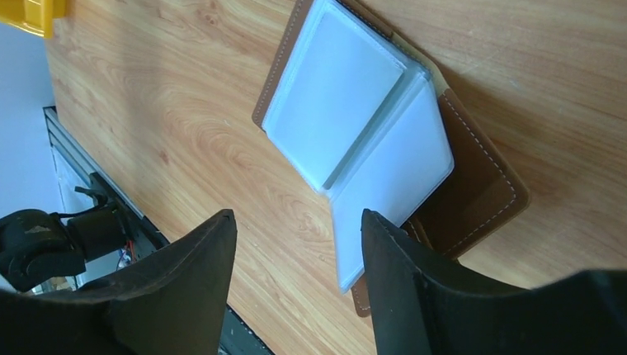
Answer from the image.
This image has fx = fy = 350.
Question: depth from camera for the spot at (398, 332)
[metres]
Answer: Approximately 0.092 m.

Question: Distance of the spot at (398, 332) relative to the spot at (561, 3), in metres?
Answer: Approximately 0.128 m.

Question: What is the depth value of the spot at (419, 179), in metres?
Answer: Approximately 0.148 m.

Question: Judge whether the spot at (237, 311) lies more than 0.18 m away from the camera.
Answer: Yes.

